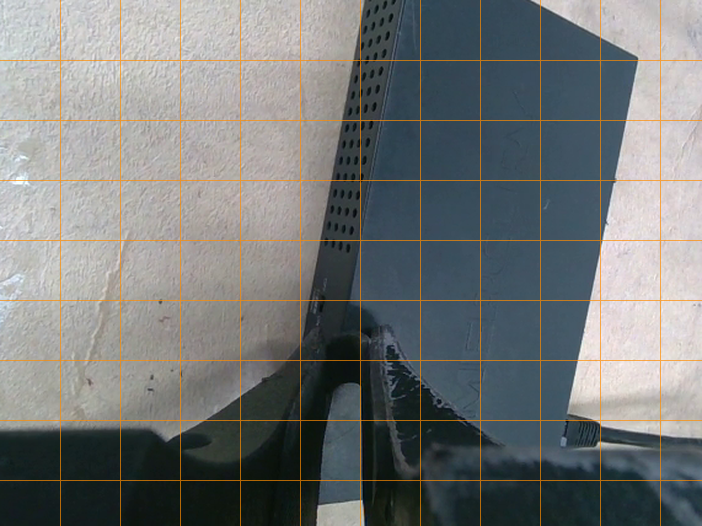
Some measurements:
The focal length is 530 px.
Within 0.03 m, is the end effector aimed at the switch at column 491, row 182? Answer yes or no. No
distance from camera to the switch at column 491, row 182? 0.162 m
